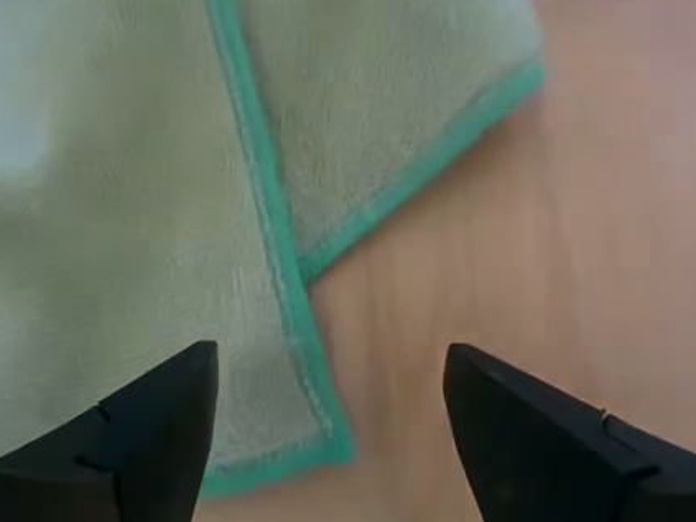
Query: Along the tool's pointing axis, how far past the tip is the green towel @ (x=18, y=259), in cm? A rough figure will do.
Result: 4
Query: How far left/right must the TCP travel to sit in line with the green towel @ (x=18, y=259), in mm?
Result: left 82
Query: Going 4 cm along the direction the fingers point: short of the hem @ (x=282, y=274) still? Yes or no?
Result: No
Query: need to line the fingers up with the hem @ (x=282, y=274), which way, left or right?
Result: left
